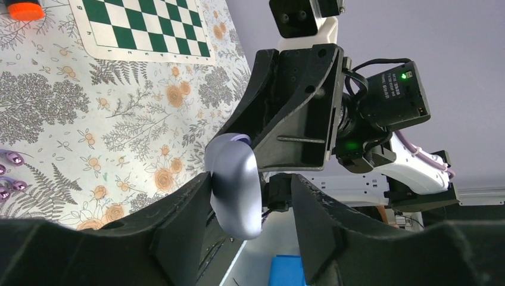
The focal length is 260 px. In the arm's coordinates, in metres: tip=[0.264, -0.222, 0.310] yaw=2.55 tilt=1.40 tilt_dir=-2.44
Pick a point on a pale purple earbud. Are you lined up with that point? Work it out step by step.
Pale purple earbud: pixel (18, 185)
Going straight down, the gripper lands at: (249, 177)
Gap right in the picture ≈ -0.023 m
Gap up in the picture ≈ 0.024 m (measured parallel to the ground, though from here the point appears below the landing spot)
Picture right, in the arm's axes = (cos(yaw), sin(yaw)) = (cos(2.55), sin(2.55)) = (-0.830, 0.558)
Picture up, in the arm's axes = (-sin(yaw), cos(yaw)) = (-0.558, -0.830)
Move = gap right × picture right + gap up × picture up = -0.023 × (-0.830, 0.558) + 0.024 × (-0.558, -0.830) = (0.006, -0.033) m
Goal = tip + move = (0.264, -0.222) + (0.006, -0.033) = (0.270, -0.255) m
Distance to move = √(0.006² + (-0.033)²) = 0.034 m
Lined up (within 0.02 m)? 0.034 ≥ 0.02, so no
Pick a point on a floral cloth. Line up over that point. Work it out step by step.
Floral cloth: pixel (111, 123)
Going straight down, the gripper lands at: (249, 177)
Gap right in the picture ≈ 0.064 m (measured parallel to the ground, though from here the point appears left of the landing spot)
Gap up in the picture ≈ 0.138 m
Picture right, in the arm's axes = (cos(yaw), sin(yaw)) = (cos(2.55), sin(2.55)) = (-0.830, 0.558)
Picture up, in the arm's axes = (-sin(yaw), cos(yaw)) = (-0.558, -0.830)
Move = gap right × picture right + gap up × picture up = 0.064 × (-0.830, 0.558) + 0.138 × (-0.558, -0.830) = (-0.130, -0.079) m
Goal = tip + move = (0.264, -0.222) + (-0.130, -0.079) = (0.134, -0.301) m
Distance to move = √((-0.130)² + (-0.079)²) = 0.152 m
Already lined up (within 0.02 m)? 0.152 ≥ 0.02, so no
